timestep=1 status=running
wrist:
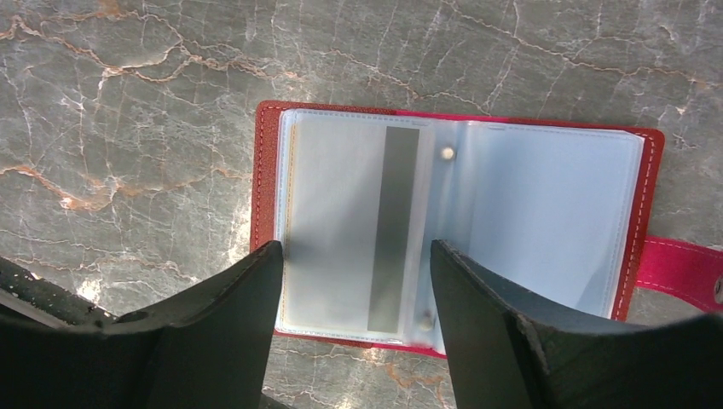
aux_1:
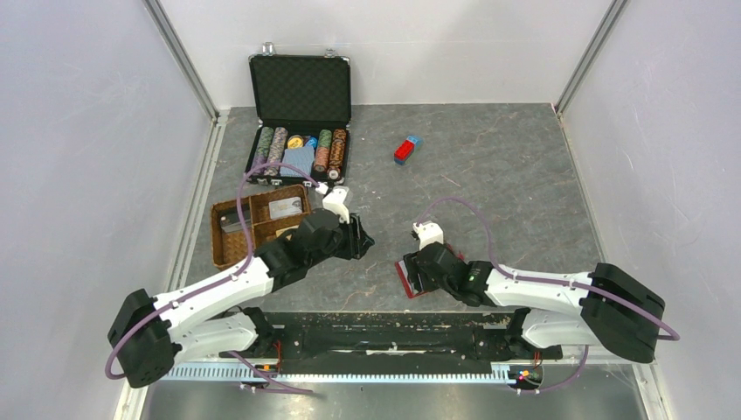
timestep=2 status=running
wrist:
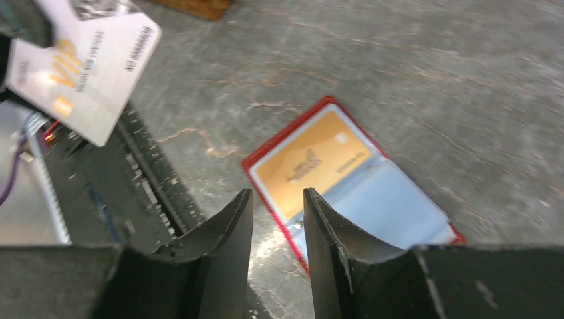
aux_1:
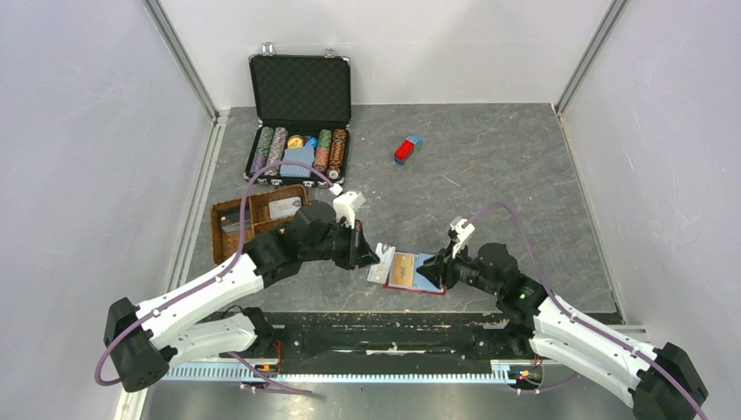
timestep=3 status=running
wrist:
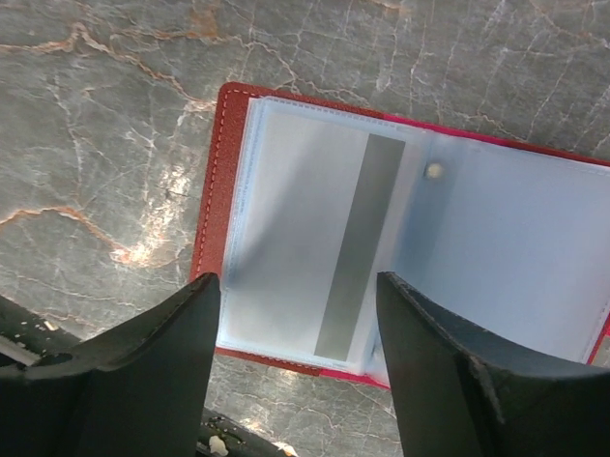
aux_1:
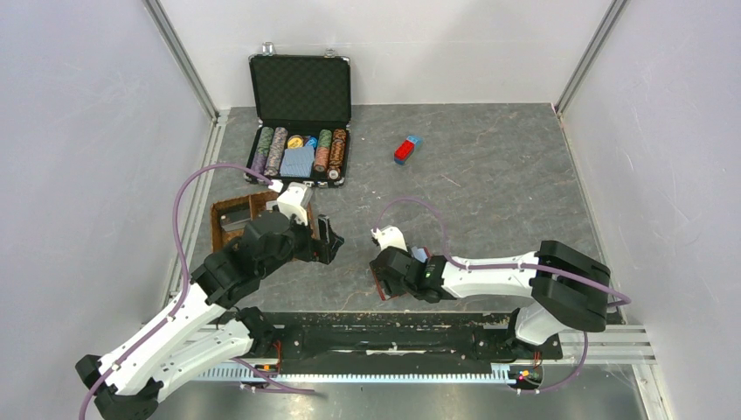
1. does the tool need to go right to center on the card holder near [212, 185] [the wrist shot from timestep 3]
No.
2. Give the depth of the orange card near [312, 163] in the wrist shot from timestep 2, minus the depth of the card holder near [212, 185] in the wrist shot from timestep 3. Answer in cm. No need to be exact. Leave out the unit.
8
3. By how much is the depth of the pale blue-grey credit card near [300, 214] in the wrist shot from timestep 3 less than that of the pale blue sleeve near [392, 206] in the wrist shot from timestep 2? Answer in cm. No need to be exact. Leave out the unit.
5
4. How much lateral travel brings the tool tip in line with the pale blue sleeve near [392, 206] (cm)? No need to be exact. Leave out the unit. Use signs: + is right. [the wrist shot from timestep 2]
8
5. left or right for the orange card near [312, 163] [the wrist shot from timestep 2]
right
